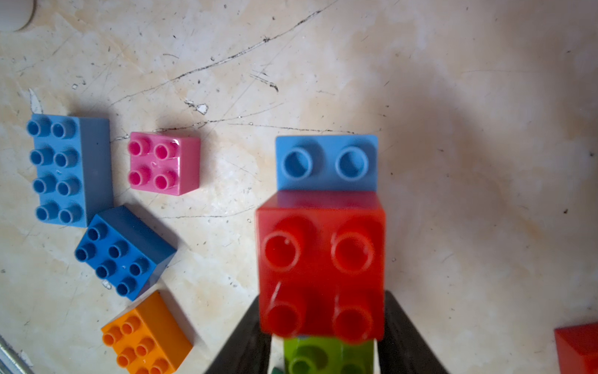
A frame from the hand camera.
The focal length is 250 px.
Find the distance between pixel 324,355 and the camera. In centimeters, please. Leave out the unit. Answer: 8.2
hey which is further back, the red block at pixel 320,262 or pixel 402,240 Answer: pixel 402,240
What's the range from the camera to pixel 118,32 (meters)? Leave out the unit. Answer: 0.164
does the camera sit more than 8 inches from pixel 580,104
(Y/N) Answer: N
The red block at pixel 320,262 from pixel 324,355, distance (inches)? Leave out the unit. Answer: 1.4
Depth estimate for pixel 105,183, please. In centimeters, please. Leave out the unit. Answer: 18.0
